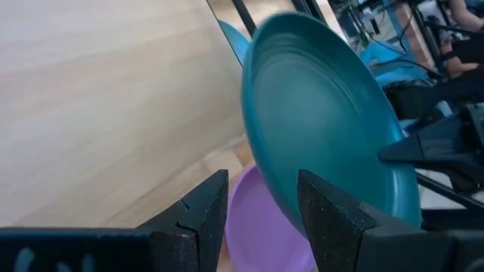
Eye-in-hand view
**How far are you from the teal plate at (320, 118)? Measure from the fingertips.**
12.5 cm

